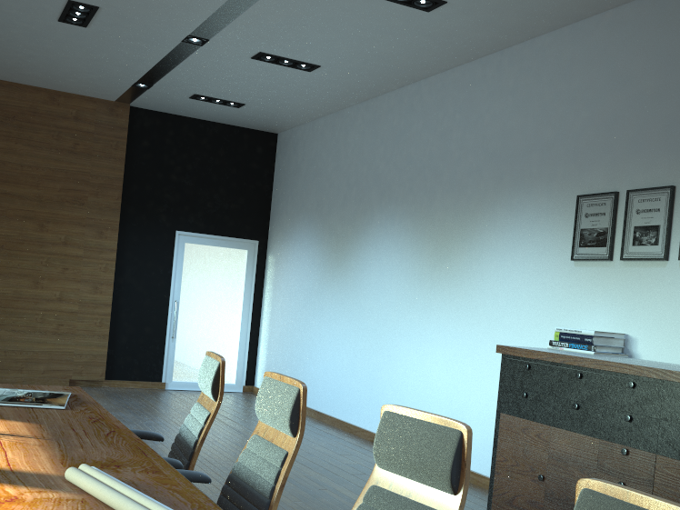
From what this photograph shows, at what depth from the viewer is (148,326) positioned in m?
10.7

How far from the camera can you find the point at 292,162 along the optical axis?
1100 cm

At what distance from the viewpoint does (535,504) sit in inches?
197

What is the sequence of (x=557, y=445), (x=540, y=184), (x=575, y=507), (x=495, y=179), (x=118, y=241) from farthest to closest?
(x=118, y=241)
(x=495, y=179)
(x=540, y=184)
(x=557, y=445)
(x=575, y=507)

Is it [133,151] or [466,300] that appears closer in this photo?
[466,300]

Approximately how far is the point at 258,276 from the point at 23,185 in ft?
11.0

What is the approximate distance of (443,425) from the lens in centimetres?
232

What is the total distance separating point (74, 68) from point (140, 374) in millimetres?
4023

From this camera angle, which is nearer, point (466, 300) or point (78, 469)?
point (78, 469)

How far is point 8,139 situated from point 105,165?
3.93 ft

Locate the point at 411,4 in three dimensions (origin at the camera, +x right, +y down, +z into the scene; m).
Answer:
(0.54, -1.89, 6.24)

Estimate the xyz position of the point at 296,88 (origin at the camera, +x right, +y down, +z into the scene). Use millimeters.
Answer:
(-479, -1830, 9007)

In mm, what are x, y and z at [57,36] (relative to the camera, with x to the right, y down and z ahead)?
(-2732, -2106, 7854)

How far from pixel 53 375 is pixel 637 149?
296 inches

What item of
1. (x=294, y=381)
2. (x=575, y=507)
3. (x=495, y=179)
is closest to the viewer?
(x=575, y=507)

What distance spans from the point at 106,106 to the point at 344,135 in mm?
3161

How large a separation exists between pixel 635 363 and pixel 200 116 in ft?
25.0

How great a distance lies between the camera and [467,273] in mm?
7172

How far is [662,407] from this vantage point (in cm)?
427

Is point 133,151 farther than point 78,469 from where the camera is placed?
Yes

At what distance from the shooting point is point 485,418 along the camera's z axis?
672 cm

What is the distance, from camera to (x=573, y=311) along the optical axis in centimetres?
596

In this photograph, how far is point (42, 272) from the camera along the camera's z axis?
10.00 m
